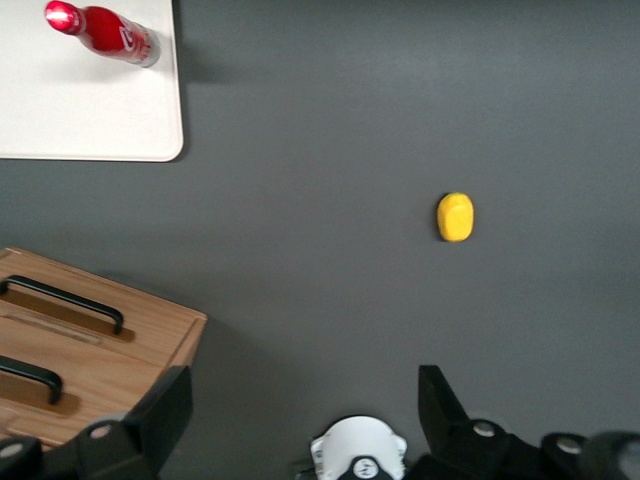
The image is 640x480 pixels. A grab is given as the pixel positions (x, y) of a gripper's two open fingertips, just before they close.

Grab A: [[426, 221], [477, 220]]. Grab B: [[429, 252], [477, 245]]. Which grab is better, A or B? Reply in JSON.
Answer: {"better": "A", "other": "misses"}

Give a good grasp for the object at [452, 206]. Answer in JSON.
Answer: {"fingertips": [[427, 213], [475, 219]]}

